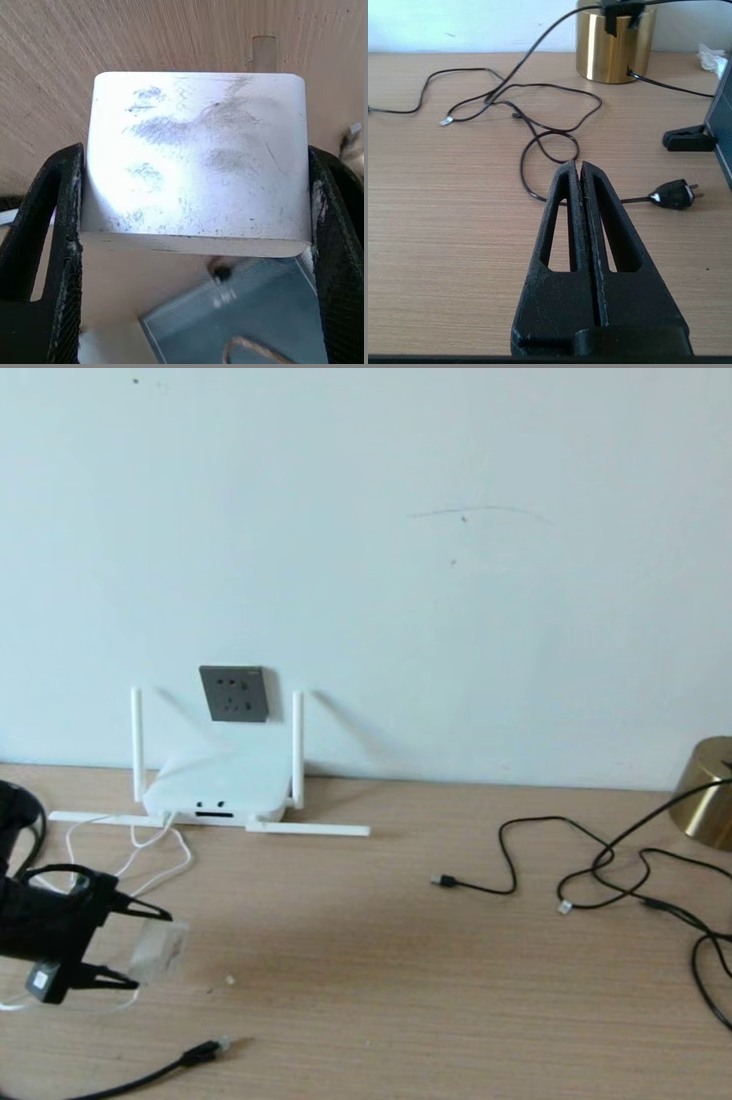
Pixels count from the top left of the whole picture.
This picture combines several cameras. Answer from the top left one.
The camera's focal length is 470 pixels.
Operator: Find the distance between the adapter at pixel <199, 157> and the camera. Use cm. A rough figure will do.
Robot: About 12 cm
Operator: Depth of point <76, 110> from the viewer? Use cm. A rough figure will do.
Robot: About 17 cm
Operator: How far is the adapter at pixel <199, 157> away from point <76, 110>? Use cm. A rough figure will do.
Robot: About 7 cm
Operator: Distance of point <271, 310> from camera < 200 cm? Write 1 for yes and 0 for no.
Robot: 1
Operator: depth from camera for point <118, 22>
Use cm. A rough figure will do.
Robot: About 15 cm
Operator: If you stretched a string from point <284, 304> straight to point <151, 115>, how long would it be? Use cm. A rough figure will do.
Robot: About 82 cm
